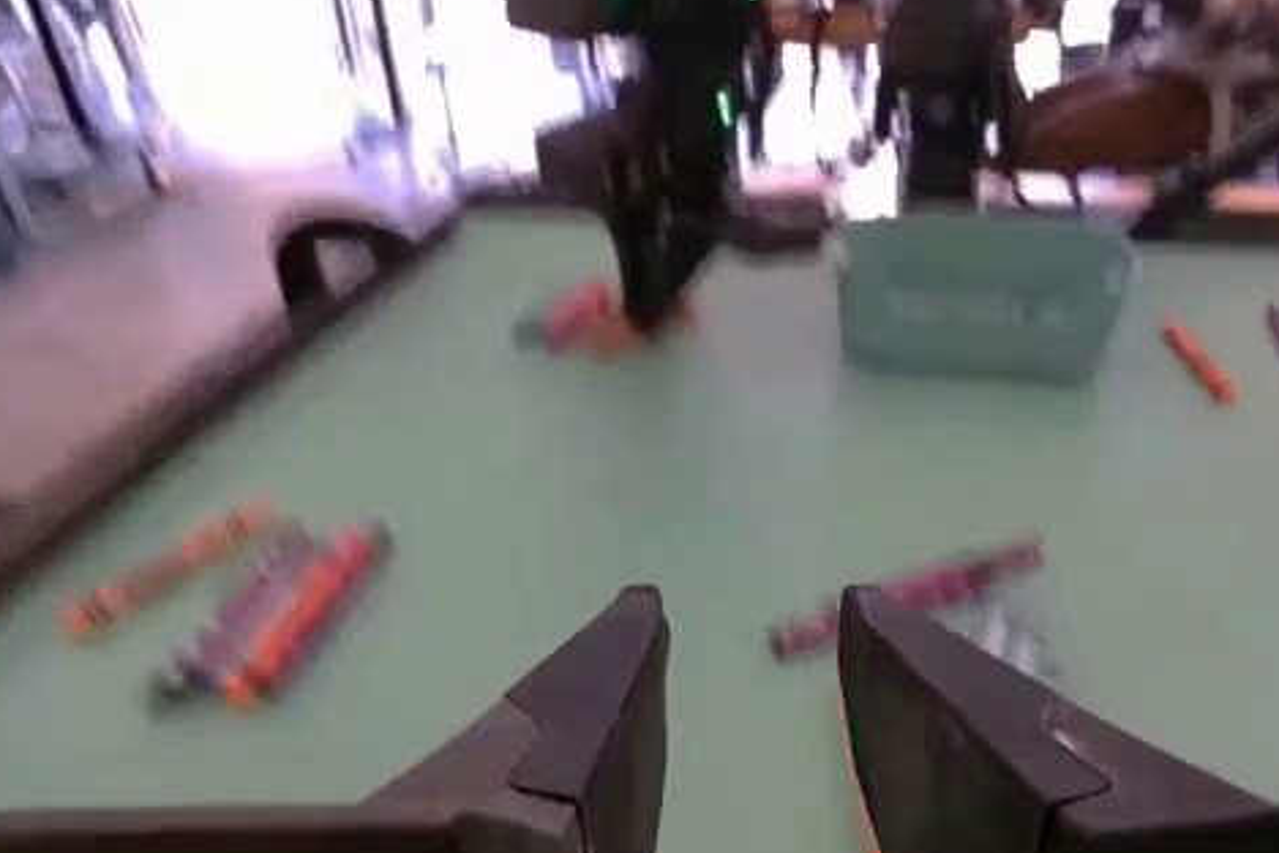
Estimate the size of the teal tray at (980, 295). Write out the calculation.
Real size ≈ 14.4 cm
Opposite edges: (842, 285), (1122, 304)
Size in the image = √((1122 - 842)² + (304 - 285)²) = 281 px
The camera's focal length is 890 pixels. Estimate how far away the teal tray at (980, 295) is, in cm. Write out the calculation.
Depth = focal length · real size / size in the image = 890 · 14.4 / 281 = 45.6 cm
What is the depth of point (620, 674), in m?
0.08
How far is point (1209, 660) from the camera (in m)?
0.31
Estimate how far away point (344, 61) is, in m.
3.80
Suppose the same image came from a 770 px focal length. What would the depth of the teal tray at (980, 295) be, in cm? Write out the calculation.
Depth = focal length · real size / size in the image = 770 · 14.4 / 281 = 39.5 cm
